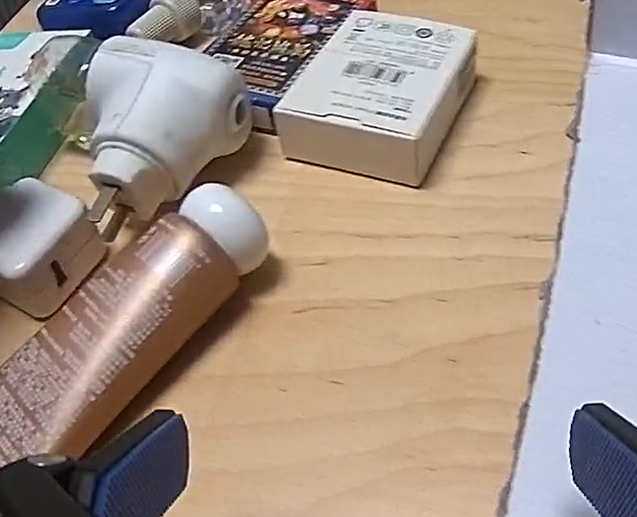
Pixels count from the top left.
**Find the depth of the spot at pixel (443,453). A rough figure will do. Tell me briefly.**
About 204 millimetres from the camera.

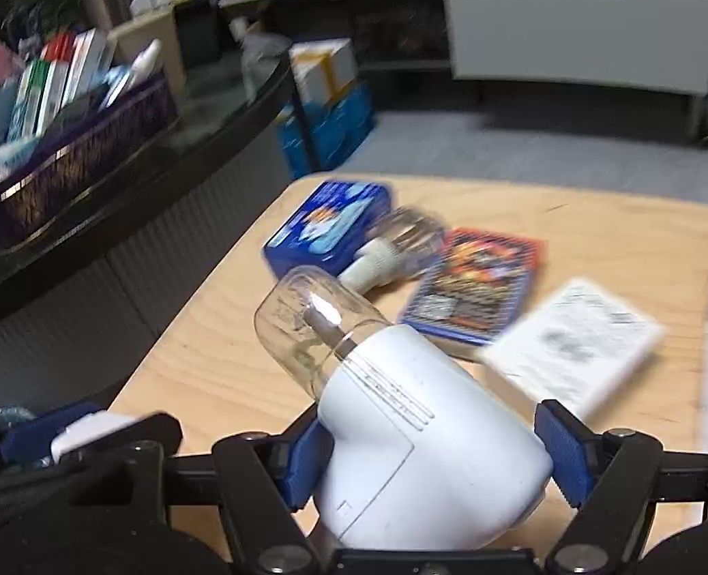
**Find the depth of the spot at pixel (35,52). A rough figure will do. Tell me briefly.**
About 554 millimetres from the camera.

